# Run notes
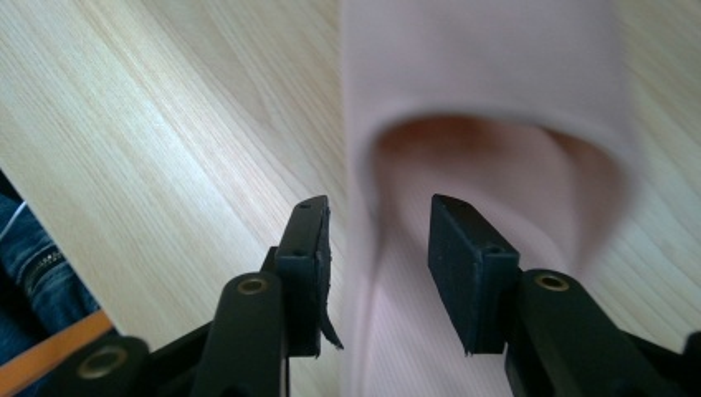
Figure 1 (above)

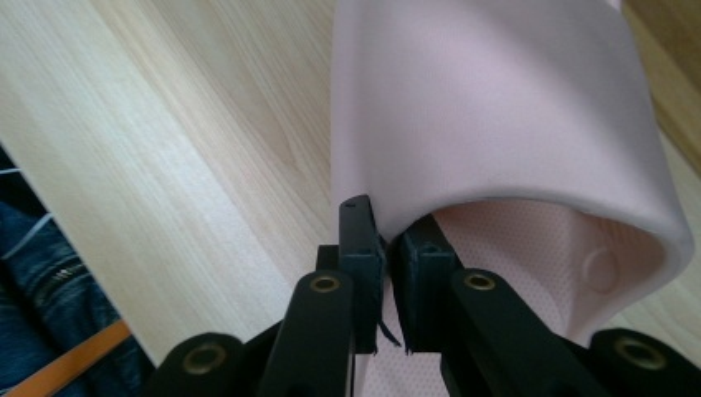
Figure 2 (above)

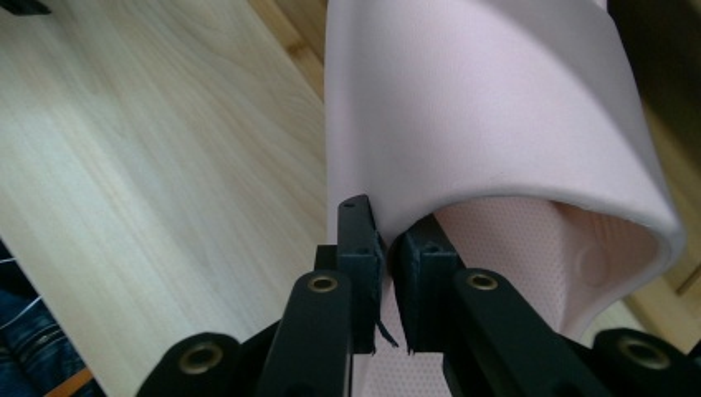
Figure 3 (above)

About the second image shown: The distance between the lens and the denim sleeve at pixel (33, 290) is 209 mm.
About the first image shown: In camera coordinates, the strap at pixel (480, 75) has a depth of 162 mm.
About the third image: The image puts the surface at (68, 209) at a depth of 312 mm.
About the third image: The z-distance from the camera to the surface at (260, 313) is 324 mm.
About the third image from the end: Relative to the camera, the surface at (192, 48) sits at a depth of 177 mm.
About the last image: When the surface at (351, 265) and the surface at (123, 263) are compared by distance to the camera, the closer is the surface at (351, 265).
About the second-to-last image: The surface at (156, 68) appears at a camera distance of 199 mm.
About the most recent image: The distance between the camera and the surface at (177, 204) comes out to 327 mm.
